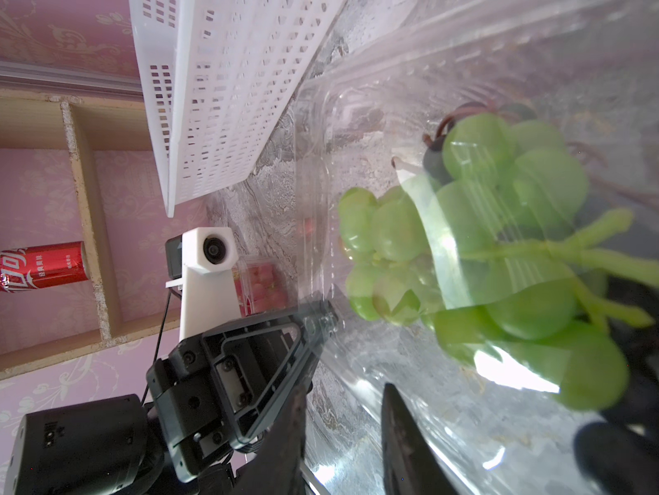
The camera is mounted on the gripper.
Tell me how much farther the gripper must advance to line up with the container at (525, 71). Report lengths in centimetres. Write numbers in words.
Seven centimetres.
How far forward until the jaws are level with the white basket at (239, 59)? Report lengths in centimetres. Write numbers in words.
Fourteen centimetres.
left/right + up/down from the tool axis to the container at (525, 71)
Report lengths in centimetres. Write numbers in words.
Seven centimetres to the right / ten centimetres up.
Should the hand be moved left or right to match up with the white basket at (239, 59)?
Left.
